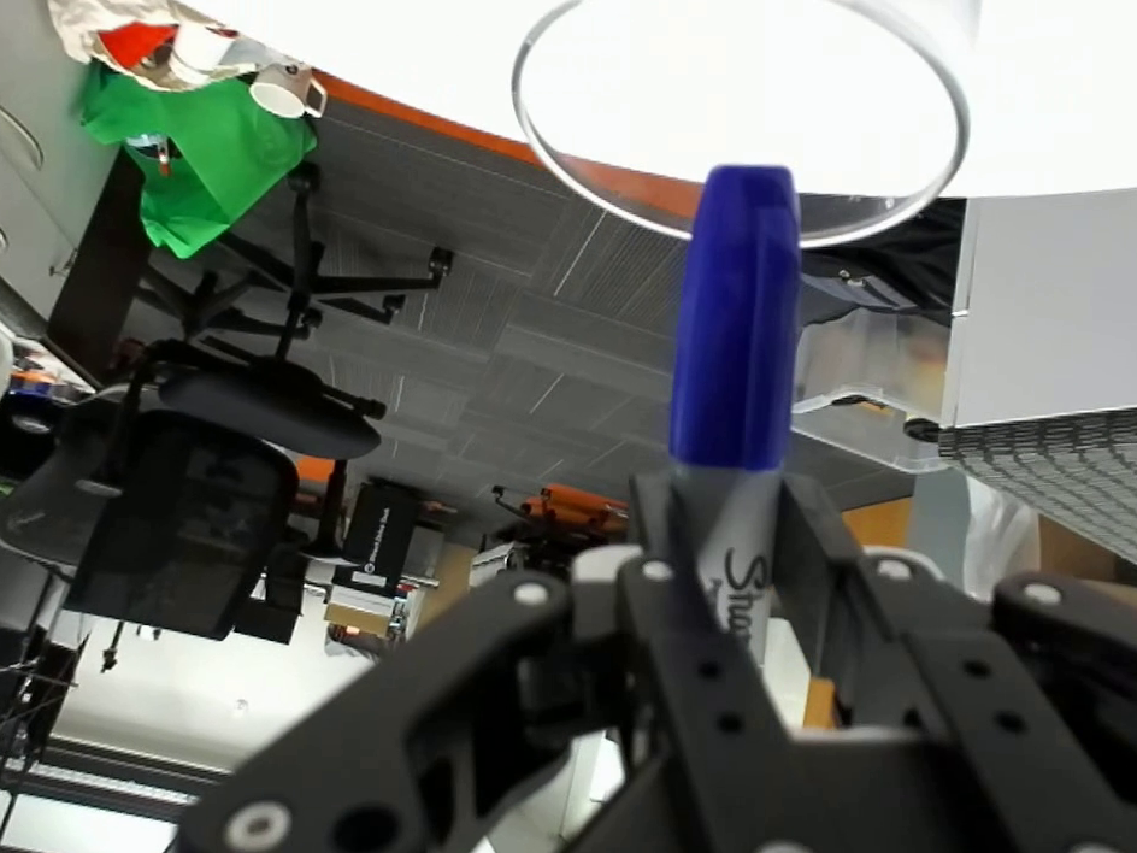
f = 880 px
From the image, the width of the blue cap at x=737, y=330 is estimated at 1.8 centimeters.
